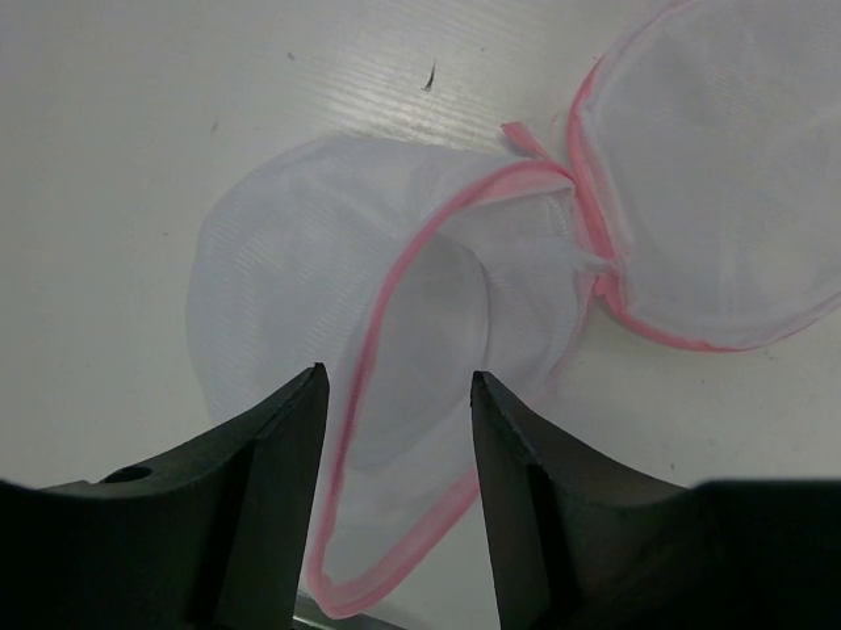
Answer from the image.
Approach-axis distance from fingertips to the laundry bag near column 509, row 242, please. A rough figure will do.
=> about 3 inches
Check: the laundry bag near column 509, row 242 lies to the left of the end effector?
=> nope
